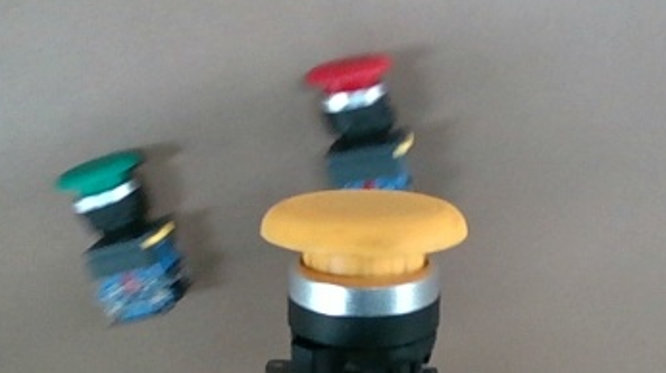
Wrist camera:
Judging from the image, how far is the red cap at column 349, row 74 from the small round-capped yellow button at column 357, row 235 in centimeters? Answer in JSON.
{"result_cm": 19.8}
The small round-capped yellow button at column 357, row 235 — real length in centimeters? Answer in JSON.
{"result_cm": 3.8}
